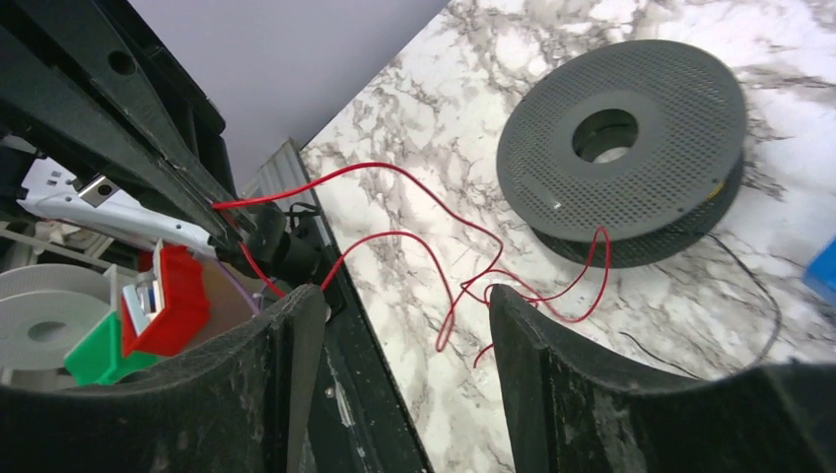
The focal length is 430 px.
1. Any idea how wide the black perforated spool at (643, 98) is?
0.196 metres.
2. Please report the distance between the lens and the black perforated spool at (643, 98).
0.360 metres.
